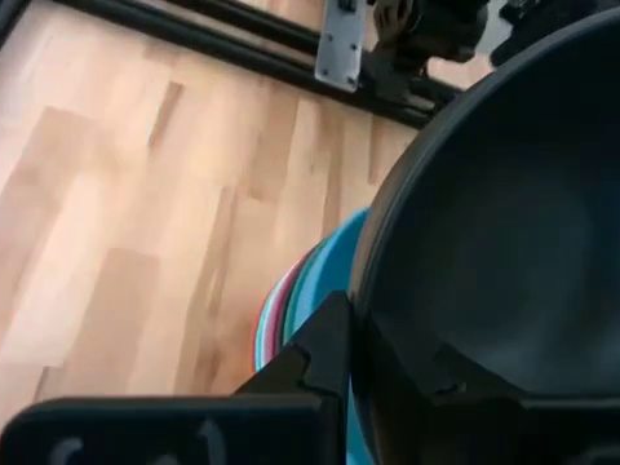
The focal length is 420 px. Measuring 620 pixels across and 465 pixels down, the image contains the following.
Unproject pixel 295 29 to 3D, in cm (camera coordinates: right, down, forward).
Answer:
(-1.7, -23.1, 47.6)

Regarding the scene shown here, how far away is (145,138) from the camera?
0.383 metres

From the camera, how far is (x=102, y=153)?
0.364 meters

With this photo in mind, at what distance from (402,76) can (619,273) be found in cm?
35.2

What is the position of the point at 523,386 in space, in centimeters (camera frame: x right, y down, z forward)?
(7.1, 5.1, 13.6)

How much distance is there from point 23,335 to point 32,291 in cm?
3.2

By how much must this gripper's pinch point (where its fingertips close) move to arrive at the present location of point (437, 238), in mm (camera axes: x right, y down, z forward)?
(26, -18, 15)

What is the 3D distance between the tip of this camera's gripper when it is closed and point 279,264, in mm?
274

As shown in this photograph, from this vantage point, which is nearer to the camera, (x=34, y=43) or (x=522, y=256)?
(x=522, y=256)

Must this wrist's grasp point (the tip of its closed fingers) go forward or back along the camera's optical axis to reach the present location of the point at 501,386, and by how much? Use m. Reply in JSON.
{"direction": "back", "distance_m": 0.050}

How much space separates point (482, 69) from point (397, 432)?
62.2cm

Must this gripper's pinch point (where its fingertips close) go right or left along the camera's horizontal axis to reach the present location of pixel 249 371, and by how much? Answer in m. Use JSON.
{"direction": "left", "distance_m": 0.060}

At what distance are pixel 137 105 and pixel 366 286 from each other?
37.1cm

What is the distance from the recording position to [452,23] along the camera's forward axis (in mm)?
367

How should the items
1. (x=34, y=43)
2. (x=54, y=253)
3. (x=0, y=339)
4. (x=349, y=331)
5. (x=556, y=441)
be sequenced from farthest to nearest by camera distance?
(x=34, y=43), (x=54, y=253), (x=0, y=339), (x=349, y=331), (x=556, y=441)

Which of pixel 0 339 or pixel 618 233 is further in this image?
pixel 0 339

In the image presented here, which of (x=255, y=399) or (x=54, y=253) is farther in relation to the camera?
(x=54, y=253)

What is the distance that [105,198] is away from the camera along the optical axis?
0.350 metres

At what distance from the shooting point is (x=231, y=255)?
1.208 ft

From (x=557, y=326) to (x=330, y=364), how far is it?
112mm

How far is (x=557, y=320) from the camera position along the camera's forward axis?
0.142m

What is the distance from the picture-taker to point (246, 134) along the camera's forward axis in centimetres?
42.2

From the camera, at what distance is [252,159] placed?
41.3 centimetres

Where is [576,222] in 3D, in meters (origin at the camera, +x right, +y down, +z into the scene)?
(0.089, -0.003, 0.138)

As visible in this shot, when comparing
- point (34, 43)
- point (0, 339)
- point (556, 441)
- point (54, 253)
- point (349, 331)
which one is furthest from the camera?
point (34, 43)

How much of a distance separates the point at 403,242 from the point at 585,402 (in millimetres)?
83

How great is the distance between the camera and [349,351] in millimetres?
74
